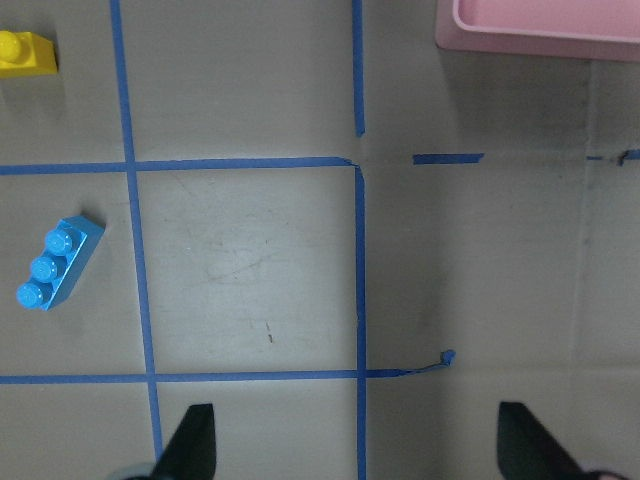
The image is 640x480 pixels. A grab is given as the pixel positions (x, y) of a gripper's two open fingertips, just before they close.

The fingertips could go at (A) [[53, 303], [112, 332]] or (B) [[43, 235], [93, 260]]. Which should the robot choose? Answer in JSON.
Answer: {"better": "B", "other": "finger_hits_object"}

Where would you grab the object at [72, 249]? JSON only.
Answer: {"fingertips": [[37, 250], [83, 275]]}

